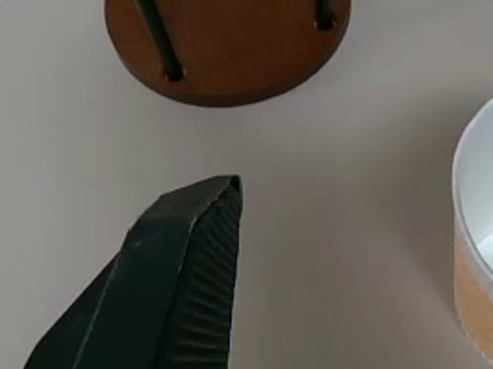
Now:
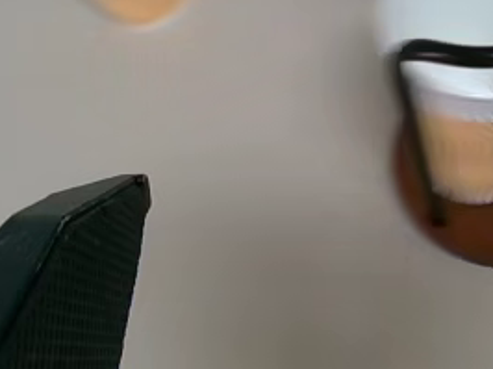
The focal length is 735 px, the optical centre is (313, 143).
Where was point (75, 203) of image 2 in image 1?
on the gripper
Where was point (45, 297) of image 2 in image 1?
on the gripper
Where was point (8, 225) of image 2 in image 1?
on the gripper
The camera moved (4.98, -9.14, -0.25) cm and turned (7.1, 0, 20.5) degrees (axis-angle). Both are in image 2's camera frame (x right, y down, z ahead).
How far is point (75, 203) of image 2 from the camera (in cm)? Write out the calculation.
In image 1: it moves with the camera, so can't triangulate
Depth by eye ≈ 8.3 cm
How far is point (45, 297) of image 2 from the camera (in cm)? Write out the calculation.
In image 1: it moves with the camera, so can't triangulate
Depth by eye ≈ 6.8 cm
